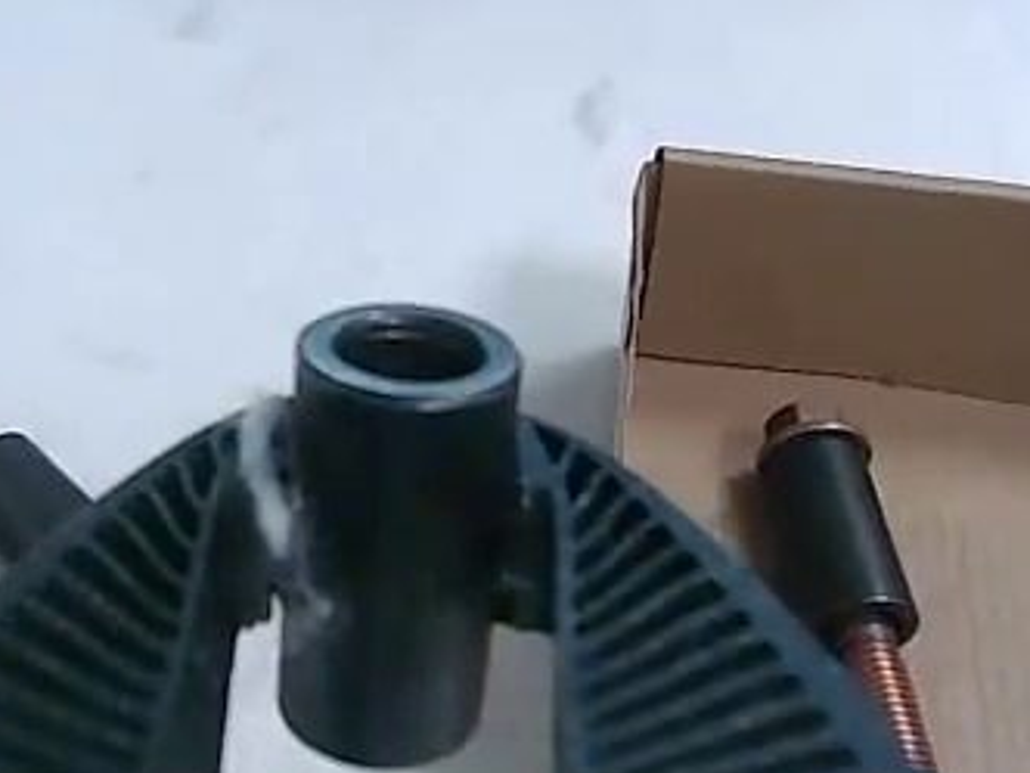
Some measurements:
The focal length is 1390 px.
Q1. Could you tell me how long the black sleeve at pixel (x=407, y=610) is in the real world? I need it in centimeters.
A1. 4.2 centimeters.

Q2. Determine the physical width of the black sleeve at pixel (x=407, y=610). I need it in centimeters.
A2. 2.2 centimeters.

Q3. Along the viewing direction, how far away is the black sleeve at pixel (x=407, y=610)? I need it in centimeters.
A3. 12.0 centimeters.

